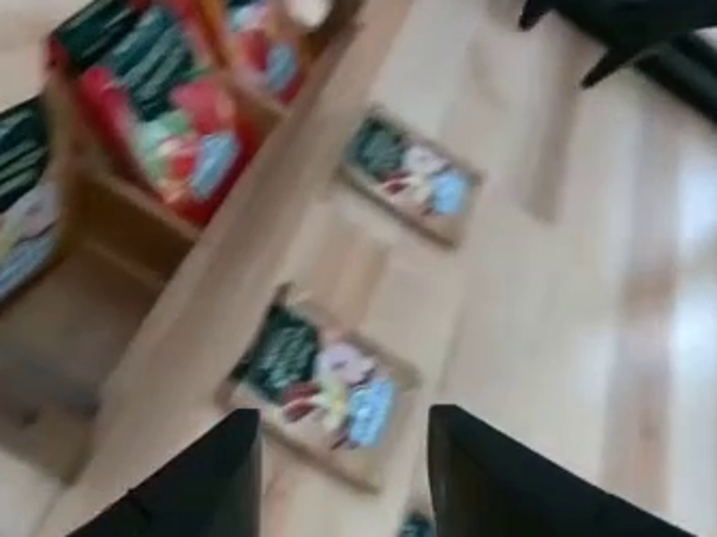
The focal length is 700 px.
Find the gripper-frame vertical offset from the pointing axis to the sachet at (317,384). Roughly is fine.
65 millimetres down.
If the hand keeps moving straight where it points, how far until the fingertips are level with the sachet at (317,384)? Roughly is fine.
160 millimetres forward.
